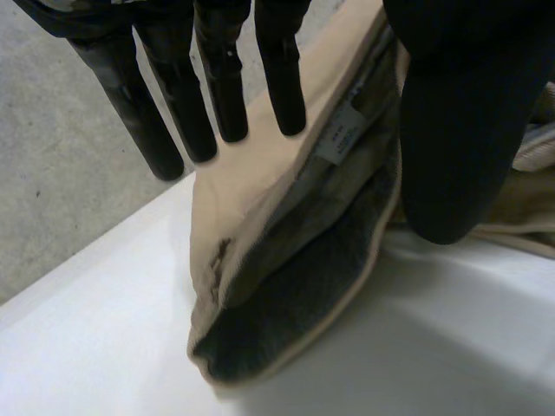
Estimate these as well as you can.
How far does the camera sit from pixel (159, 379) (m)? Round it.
It's 0.26 metres away.
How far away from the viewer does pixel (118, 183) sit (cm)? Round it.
Somewhere near 53 centimetres.
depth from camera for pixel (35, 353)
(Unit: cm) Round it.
It's about 34 centimetres away.
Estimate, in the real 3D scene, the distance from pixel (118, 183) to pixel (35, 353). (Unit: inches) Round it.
10 inches or so.
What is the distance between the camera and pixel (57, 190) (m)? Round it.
Approximately 0.49 metres.
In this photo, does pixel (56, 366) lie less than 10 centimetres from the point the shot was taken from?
no
